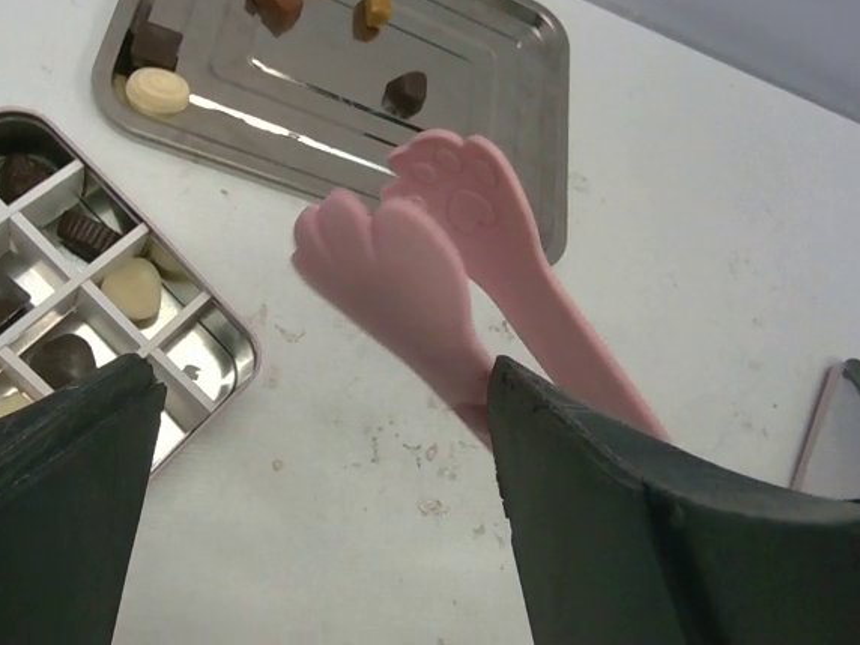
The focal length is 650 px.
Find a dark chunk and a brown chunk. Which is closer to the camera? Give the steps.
Dark chunk: at (154, 47), depth ≈ 40.9 cm
Brown chunk: at (278, 5), depth ≈ 45.9 cm
Comparison: 40.9 < 45.9
Closer to the camera: dark chunk
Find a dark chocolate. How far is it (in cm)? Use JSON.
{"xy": [62, 360], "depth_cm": 30.9}
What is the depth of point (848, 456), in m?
0.548
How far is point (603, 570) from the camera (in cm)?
8.2
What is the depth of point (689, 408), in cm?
49.9
